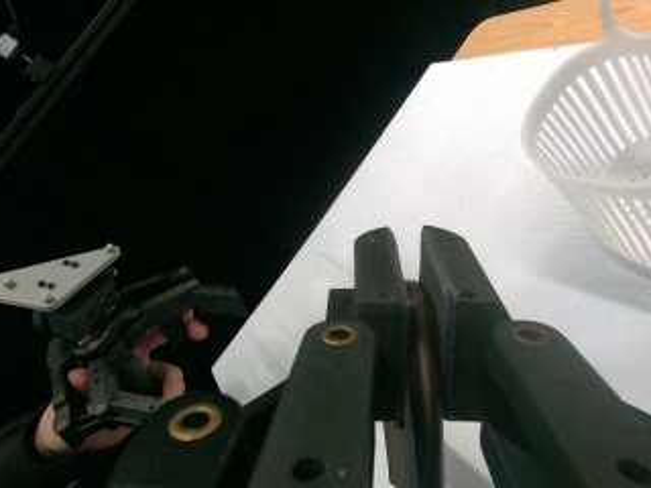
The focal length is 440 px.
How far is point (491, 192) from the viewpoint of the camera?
37.6cm

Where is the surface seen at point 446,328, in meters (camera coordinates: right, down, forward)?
(0.022, 0.015, 0.079)

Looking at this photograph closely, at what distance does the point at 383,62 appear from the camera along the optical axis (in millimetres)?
1240

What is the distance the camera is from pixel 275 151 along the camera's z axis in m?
1.156

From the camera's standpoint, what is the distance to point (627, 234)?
0.218 m

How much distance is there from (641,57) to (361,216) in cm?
32.5

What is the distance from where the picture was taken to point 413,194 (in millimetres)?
461

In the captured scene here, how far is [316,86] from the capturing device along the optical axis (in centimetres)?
116.9

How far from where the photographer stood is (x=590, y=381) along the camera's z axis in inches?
2.27

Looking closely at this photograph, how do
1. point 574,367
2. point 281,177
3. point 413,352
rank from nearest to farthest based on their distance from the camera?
point 574,367
point 413,352
point 281,177

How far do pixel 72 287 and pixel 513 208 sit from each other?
0.325 m

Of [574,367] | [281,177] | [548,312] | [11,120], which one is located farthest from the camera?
[281,177]

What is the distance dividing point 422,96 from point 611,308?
0.385 metres

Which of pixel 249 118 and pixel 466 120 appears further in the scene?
pixel 249 118

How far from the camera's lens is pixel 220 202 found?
44.22 inches

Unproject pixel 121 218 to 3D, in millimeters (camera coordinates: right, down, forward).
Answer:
(-456, -57, 1033)

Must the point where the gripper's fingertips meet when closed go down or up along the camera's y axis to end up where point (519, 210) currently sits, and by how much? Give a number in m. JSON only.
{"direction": "up", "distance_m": 0.035}

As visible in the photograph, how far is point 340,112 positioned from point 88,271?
100.1 cm

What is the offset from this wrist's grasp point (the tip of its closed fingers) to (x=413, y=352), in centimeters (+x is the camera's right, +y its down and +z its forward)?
(-0.2, 1.3, -2.7)

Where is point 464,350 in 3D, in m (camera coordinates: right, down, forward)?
(0.025, 0.019, 0.077)

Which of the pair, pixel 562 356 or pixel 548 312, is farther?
pixel 548 312

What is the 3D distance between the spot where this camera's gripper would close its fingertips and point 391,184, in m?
0.405

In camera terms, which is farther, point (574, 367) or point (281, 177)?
point (281, 177)

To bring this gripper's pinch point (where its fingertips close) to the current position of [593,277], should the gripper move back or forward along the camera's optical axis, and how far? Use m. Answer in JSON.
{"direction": "forward", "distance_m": 0.156}

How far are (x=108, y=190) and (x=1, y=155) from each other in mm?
193

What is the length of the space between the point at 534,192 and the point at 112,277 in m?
0.325

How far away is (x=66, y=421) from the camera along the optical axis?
30.1 centimetres
